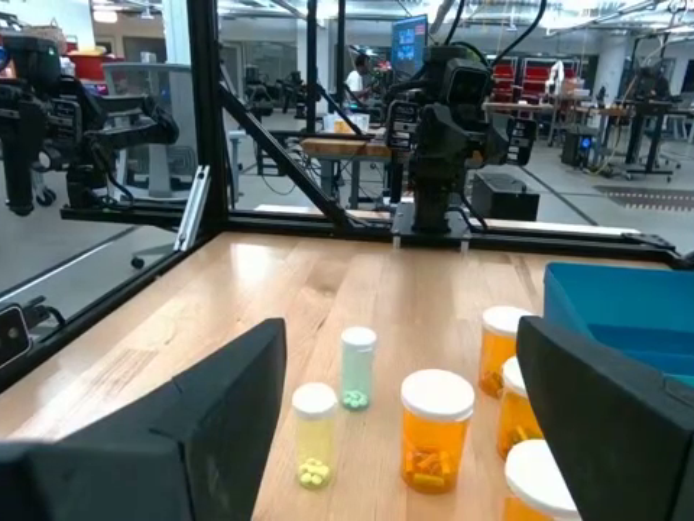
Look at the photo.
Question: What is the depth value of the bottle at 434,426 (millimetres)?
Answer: 268 mm.

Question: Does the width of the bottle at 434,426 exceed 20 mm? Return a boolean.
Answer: True

